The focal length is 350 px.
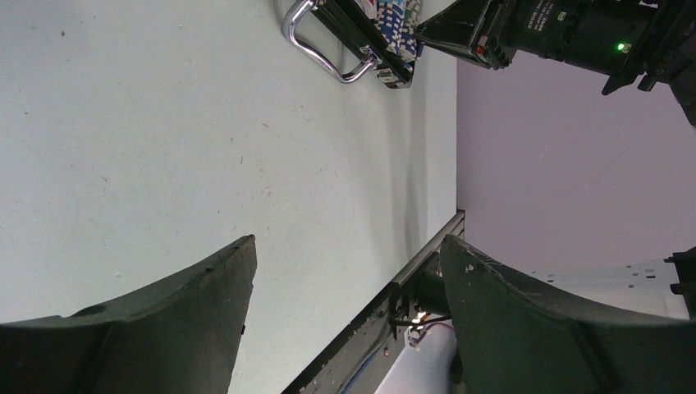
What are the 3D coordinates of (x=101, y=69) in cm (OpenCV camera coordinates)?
(-12.9, -6.6, 18.1)

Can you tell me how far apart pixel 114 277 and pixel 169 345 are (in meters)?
0.147

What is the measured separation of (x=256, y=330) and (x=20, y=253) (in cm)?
17.4

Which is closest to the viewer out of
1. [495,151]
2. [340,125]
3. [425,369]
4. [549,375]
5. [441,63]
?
[549,375]

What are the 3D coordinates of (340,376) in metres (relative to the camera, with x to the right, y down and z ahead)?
(-0.012, 0.210, 0.412)

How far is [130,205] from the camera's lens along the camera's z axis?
198mm

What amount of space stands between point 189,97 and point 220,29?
5.5cm

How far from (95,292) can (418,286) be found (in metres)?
0.478

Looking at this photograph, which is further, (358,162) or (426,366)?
(426,366)

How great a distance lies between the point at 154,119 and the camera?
206mm

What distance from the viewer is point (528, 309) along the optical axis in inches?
2.94

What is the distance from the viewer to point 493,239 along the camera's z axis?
83.1cm

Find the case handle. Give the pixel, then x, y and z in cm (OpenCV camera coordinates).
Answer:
[319,56], at (-2.8, -12.9, 32.1)

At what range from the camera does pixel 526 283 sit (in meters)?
0.091

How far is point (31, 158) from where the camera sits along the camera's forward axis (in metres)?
0.160

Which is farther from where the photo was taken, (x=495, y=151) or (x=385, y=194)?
(x=495, y=151)

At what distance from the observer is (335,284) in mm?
391

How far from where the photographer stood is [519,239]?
79.9cm
